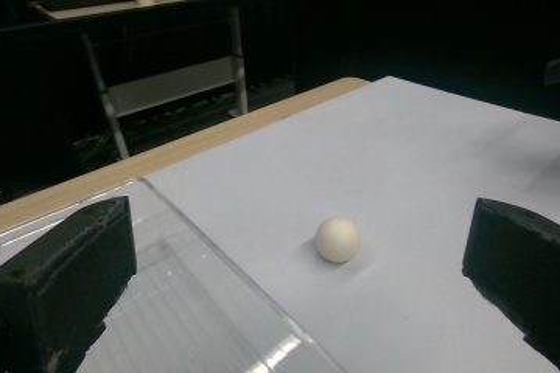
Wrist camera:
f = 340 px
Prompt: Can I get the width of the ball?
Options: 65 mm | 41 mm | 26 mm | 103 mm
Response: 41 mm

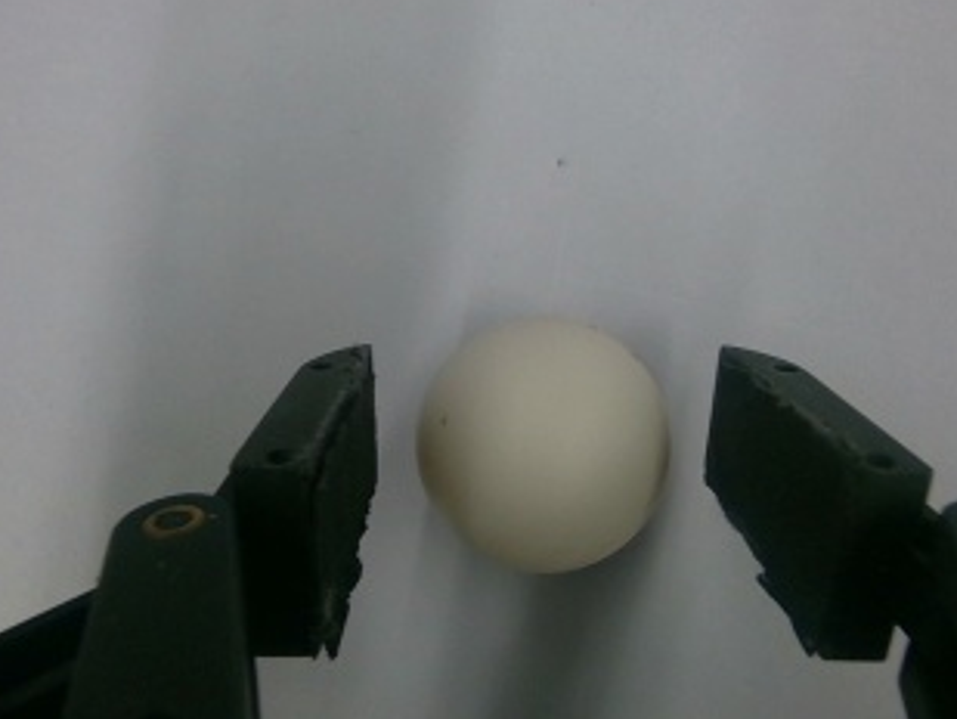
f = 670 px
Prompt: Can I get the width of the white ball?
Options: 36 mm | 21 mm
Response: 36 mm

